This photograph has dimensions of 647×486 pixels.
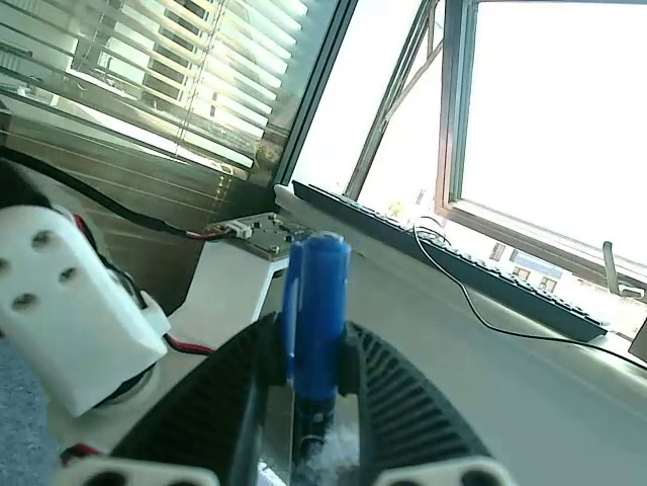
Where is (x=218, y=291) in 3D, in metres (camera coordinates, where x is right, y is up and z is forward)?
(-0.042, -0.017, 0.163)

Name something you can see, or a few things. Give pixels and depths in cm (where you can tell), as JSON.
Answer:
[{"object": "window", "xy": [545, 123]}, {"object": "pen", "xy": [315, 313], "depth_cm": 11.5}]

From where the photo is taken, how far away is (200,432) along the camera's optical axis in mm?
84

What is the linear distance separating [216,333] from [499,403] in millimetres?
385

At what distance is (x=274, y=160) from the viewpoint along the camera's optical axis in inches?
27.76

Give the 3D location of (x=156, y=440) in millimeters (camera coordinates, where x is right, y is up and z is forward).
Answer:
(-32, -35, 81)

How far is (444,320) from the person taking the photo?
500 mm

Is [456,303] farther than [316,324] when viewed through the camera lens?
Yes

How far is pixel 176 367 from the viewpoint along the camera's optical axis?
0.483ft

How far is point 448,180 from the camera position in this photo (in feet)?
3.039

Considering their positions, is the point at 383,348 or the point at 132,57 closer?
the point at 383,348

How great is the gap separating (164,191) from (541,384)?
1.692 ft

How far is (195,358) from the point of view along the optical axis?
15.1 cm

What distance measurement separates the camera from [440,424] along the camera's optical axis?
0.089m

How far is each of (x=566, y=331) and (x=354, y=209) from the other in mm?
268

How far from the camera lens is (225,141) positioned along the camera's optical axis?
66.3 centimetres

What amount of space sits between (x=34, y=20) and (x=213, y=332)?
0.504 metres

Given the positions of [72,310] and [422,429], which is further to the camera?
[72,310]
